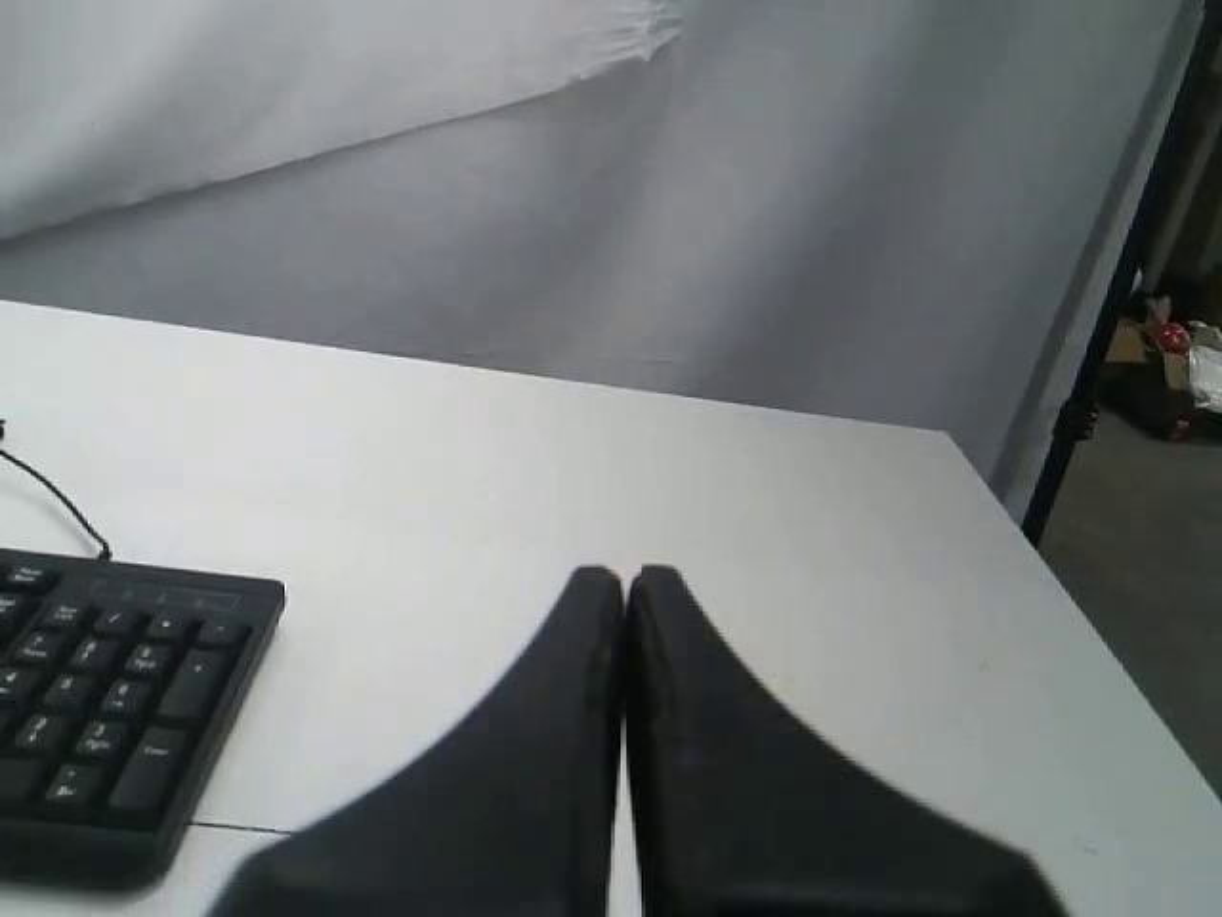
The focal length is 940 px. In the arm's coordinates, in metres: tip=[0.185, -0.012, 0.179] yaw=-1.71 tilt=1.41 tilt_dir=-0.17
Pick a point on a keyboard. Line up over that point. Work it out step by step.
Keyboard: at (128, 660)
Going straight down, the gripper lands: below the image
Error right in the image ≈ -0.146 m
Error up in the image ≈ 0.174 m
Image right, in the arm's axes = (cos(yaw), sin(yaw)) = (cos(-1.71), sin(-1.71)) = (-0.139, -0.990)
Image up, in the arm's axes = (-sin(yaw), cos(yaw)) = (0.990, -0.139)
Move = error right * image right + error up * image up = -0.146 * (-0.139, -0.990) + 0.174 * (0.990, -0.139) = (0.193, 0.120) m
Goal = tip + move = (0.185, -0.012) + (0.193, 0.120) = (0.378, 0.108) m
Length of the move = sqrt(0.193^2 + 0.120^2) = 0.227 m
Lined up already (within 0.02 m)? 0.227 >= 0.02, so no
